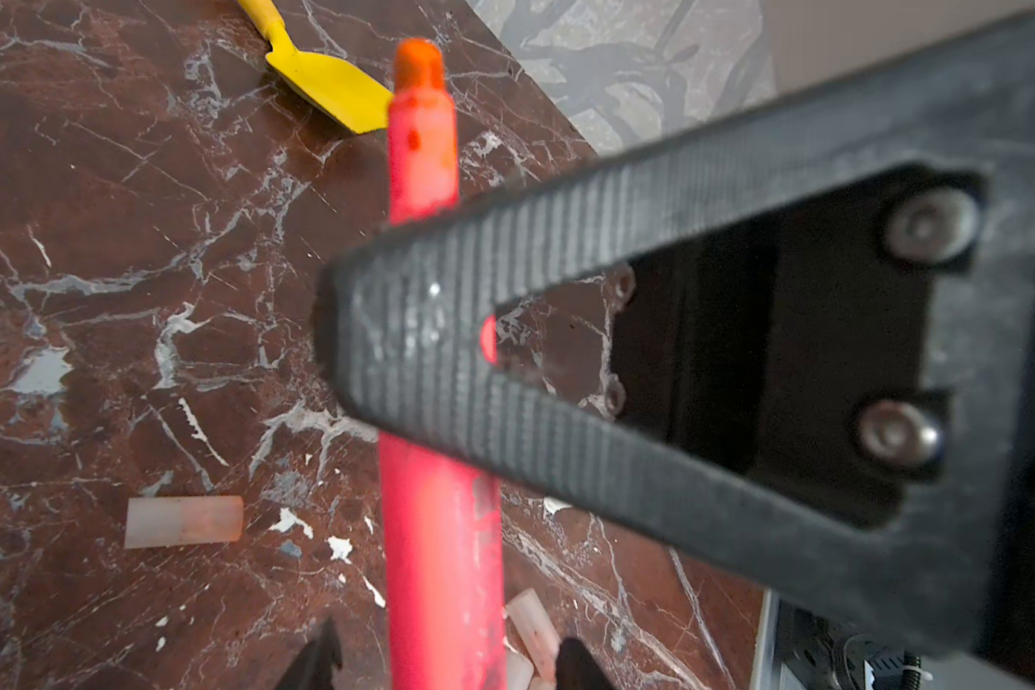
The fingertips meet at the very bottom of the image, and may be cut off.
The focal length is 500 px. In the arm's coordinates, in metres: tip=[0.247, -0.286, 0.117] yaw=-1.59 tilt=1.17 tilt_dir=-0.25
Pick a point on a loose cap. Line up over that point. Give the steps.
Loose cap: at (183, 520)
Spot straight below the gripper: (442, 670)
Gap right in the image ≈ -0.049 m
Gap up in the image ≈ 0.051 m
Image right, in the arm's axes = (cos(yaw), sin(yaw)) = (cos(-1.59), sin(-1.59)) = (-0.019, -1.000)
Image up, in the arm's axes = (-sin(yaw), cos(yaw)) = (1.000, -0.019)
Move = gap right × image right + gap up × image up = -0.049 × (-0.019, -1.000) + 0.051 × (1.000, -0.019) = (0.052, 0.048) m
Goal = tip + move = (0.247, -0.286) + (0.052, 0.048) = (0.299, -0.238) m
Length of the move = √(0.052² + 0.048²) = 0.071 m
Lined up before the move (within 0.02 m)? 0.071 ≥ 0.02, so no
